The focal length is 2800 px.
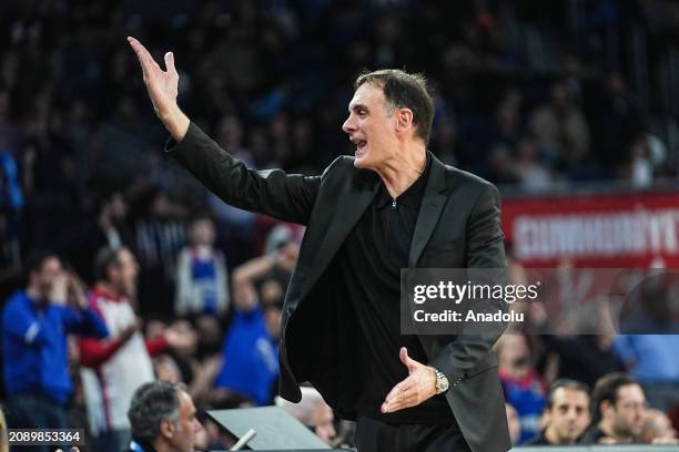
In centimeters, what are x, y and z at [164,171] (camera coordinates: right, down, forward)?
(-169, -53, 2708)

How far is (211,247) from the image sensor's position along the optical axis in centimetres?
2414

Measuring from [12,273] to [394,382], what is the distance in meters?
12.2

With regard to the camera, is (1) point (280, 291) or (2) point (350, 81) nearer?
(1) point (280, 291)

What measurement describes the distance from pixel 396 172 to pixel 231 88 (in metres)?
22.1

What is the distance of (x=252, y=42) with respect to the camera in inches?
1258

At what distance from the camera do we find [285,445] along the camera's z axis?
34.7ft

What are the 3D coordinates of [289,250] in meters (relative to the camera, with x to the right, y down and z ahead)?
(-0.39, 0.19, 21.64)

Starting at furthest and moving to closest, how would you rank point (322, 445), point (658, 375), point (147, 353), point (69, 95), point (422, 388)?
point (69, 95) > point (658, 375) > point (147, 353) > point (322, 445) > point (422, 388)

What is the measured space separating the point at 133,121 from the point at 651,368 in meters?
7.69

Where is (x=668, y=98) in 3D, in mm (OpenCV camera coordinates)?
(4147, -1615, 35281)

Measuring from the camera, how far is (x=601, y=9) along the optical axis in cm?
3641

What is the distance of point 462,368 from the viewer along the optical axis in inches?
329

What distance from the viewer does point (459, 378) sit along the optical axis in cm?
839

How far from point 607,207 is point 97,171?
478cm

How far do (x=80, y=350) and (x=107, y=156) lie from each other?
8.49 m

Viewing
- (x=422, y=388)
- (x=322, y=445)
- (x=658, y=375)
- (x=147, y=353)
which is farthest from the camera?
(x=658, y=375)

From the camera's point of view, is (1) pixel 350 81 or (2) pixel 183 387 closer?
(2) pixel 183 387

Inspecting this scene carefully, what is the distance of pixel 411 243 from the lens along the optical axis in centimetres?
876

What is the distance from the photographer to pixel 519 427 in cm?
1934

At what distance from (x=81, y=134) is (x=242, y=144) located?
3006 mm

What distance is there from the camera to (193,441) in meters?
12.2

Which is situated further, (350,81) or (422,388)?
(350,81)
